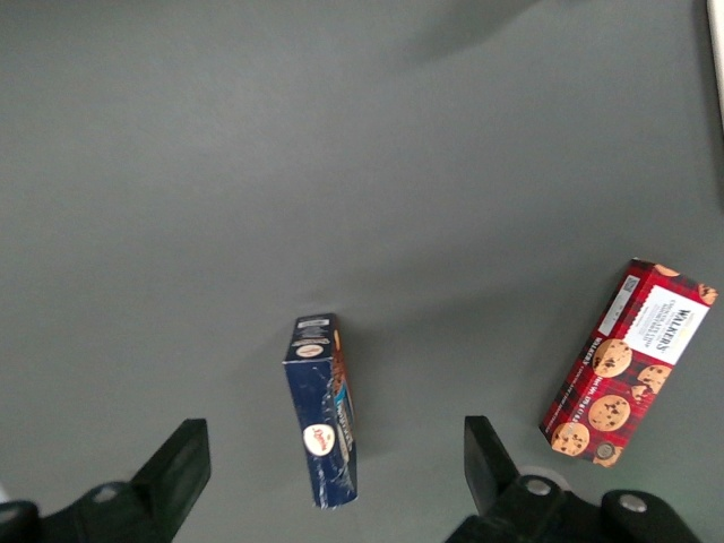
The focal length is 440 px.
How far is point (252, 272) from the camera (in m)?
0.46
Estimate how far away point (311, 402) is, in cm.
36.7
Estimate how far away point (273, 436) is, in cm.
50.3
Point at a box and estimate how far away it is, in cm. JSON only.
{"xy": [657, 308], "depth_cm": 43.1}
